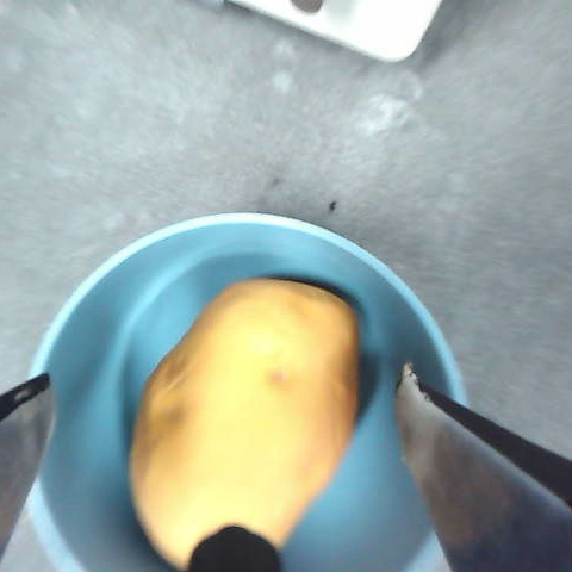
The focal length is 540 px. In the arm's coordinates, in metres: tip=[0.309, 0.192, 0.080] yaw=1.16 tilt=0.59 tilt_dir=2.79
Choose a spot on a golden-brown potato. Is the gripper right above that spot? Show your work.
Golden-brown potato: pixel (253, 404)
Where the gripper would land: (226, 389)
Gap right in the picture ≈ 0.007 m
Gap up in the picture ≈ -0.004 m
Picture right, in the arm's axes = (cos(yaw), sin(yaw)) = (cos(1.16), sin(1.16)) = (0.399, 0.917)
Picture up, in the arm's axes = (-sin(yaw), cos(yaw)) = (-0.917, 0.399)
Move = gap right × picture right + gap up × picture up = 0.007 × (0.399, 0.917) + (-0.004) × (-0.917, 0.399) = (0.006, 0.005) m
New position = tip + move = (0.309, 0.192) + (0.006, 0.005) = (0.315, 0.197) m
Distance to move = √(0.006² + 0.005²) = 0.008 m
Lined up (within 0.02 m)? 0.008 < 0.02, so yes
